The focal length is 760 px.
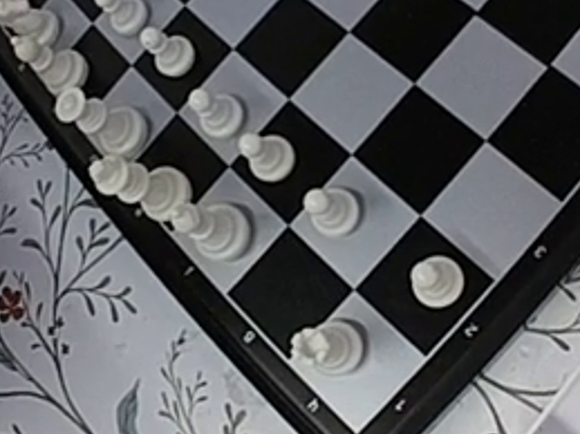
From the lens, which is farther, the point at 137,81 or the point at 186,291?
the point at 137,81

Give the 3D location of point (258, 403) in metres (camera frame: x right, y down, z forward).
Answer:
(-0.011, 0.066, 0.265)

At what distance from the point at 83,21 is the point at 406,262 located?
6.70 inches

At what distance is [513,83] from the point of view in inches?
9.26

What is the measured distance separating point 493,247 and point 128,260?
0.465ft

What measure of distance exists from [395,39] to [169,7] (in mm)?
95

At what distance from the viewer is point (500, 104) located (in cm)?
23.6

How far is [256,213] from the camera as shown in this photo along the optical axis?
26.0cm

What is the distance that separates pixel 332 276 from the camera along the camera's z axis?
0.25 meters

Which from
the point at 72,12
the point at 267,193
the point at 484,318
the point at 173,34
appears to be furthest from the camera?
the point at 72,12

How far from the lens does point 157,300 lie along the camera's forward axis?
0.942ft

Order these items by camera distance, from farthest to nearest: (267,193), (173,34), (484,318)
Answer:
(173,34)
(267,193)
(484,318)

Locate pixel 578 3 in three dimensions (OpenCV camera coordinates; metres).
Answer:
(0.095, -0.069, 0.232)

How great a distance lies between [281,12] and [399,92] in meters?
0.06

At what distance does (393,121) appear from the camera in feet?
0.81

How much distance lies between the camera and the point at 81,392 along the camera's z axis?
292 millimetres

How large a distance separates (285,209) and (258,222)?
0.01m

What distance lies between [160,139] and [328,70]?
2.69 inches

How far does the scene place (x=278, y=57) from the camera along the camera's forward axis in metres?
0.27

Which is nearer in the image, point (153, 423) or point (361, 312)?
point (361, 312)

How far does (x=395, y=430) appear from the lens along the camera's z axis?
230 millimetres

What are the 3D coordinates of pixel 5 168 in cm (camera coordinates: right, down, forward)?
(-12.8, -1.9, 32.8)

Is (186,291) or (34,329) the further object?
(34,329)
